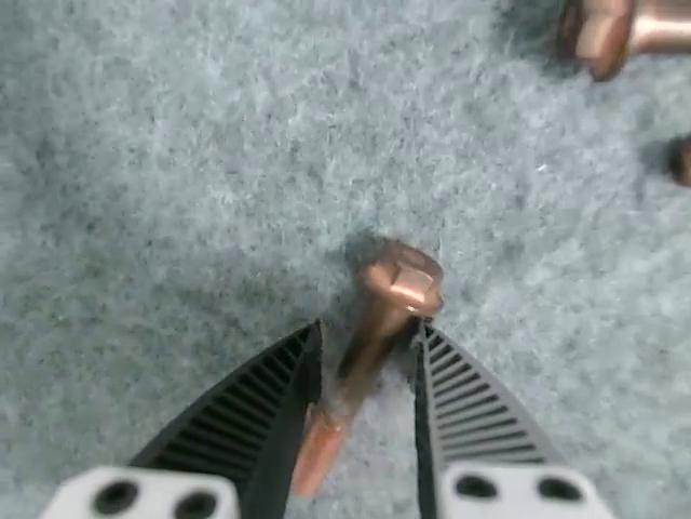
> Given 0.081 metres, is pixel (294, 117) nearer the camera than that? True or false?
false
> Tell me how far into the scene pixel (283, 397) sits, measured from the camera. Report lengths in m. No need to be exact.
0.10
> Quick one: depth of the copper bolt at (395, 287) in m? No need to be exact.
0.11
> What's the distance to pixel (340, 321) from the camera position in m? No need to be exact.
0.12
> Pixel (176, 264) — depth in m? No need to be exact.
0.13
> what is distance of pixel (352, 18) to the camera
Report lengths in m. No need to be exact.
0.11
